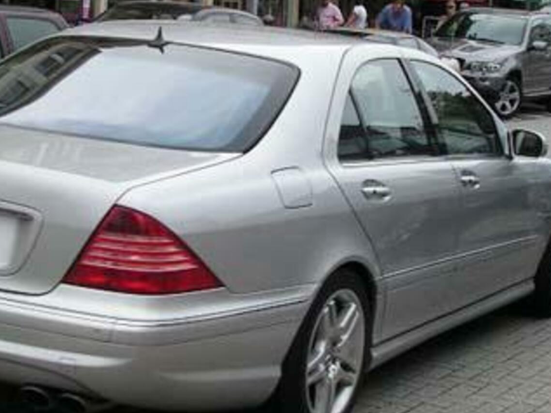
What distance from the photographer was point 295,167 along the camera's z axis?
5496mm

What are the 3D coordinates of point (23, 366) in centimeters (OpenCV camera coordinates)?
(-85, 54, 487)

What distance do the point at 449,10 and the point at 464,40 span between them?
51.2 ft

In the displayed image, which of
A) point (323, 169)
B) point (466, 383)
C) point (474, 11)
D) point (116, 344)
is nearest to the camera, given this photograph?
point (116, 344)

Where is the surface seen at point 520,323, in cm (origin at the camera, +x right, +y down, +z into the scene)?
(141, 67, 828)

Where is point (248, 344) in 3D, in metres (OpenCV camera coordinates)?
(-0.09, 0.49, 5.13)

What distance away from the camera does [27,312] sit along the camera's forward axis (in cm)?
487

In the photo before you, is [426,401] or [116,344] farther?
[426,401]

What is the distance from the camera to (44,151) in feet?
17.2

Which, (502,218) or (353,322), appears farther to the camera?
(502,218)

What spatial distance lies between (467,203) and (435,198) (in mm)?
397

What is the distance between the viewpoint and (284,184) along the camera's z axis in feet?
17.7

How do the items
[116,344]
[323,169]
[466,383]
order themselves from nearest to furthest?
1. [116,344]
2. [323,169]
3. [466,383]

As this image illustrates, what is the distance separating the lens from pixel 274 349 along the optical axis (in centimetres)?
525

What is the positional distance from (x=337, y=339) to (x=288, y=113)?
91cm

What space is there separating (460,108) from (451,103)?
108mm

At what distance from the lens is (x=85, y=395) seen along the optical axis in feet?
16.0

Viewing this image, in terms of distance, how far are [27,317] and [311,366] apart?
4.01 feet

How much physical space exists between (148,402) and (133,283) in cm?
42

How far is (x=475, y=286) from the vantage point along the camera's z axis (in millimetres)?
7067

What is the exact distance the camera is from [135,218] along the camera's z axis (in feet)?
15.9

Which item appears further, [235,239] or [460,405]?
[460,405]

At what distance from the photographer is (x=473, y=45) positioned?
24.1 meters
